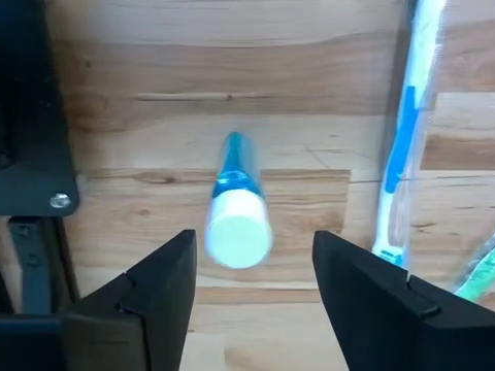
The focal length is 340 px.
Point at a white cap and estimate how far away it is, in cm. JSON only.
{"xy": [237, 231], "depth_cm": 11.6}
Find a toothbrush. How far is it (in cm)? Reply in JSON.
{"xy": [490, 269], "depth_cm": 21.5}
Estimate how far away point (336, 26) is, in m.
0.168
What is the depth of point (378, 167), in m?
0.198
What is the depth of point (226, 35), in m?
0.171
